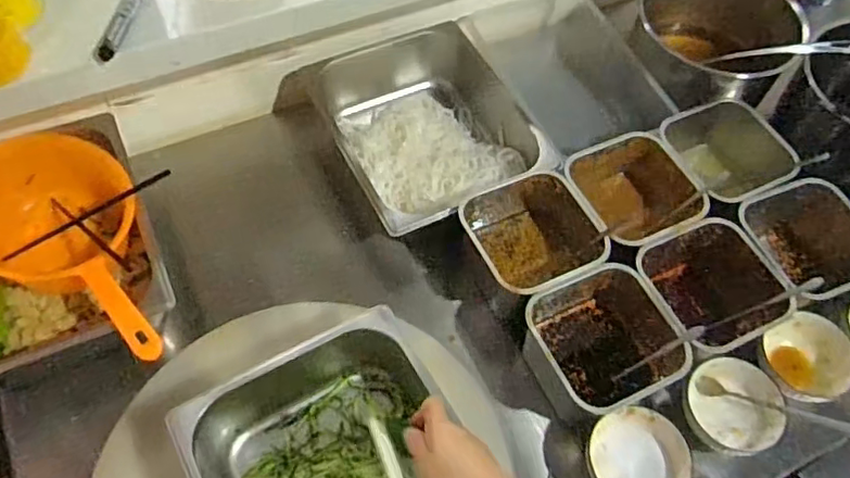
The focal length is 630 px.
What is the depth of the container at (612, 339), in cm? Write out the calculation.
Edges: (532, 373), (665, 312)
True size: about 17.7 cm
Size in the image = sqrt((665 - 532)^2 + (373 - 312)^2) = 146 px
Distance from the camera = focal length * true size / size in the image = 630 * 17.7 / 146 = 76.4 cm
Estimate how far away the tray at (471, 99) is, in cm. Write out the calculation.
Edges: (344, 161), (505, 85)
True size: about 26.5 cm
Size in the image = sqrt((505 - 344)^2 + (161 - 85)^2) = 178 px
Distance from the camera = focal length * true size / size in the image = 630 * 26.5 / 178 = 93.8 cm
